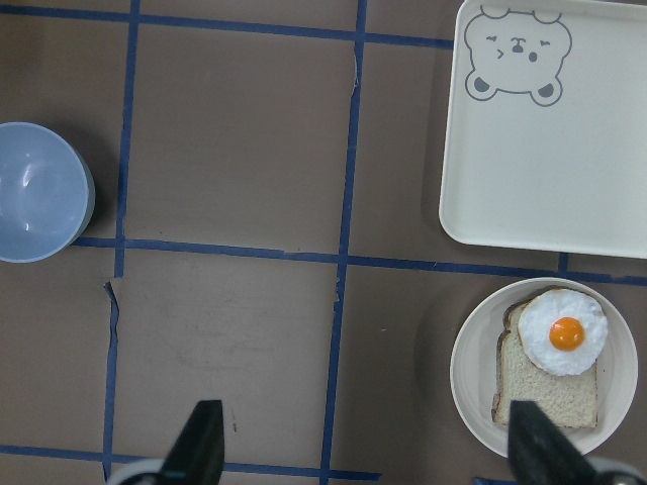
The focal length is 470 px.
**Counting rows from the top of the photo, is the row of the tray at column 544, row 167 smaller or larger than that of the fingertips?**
Smaller.

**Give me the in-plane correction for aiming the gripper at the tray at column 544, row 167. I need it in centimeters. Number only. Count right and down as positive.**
[+22.2, -10.4]

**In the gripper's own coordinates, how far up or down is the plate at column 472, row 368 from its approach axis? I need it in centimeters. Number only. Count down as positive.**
+11.2

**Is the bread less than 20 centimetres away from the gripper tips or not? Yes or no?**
No.

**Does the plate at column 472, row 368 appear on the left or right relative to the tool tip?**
right

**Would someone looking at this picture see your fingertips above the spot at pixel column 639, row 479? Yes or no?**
Yes.

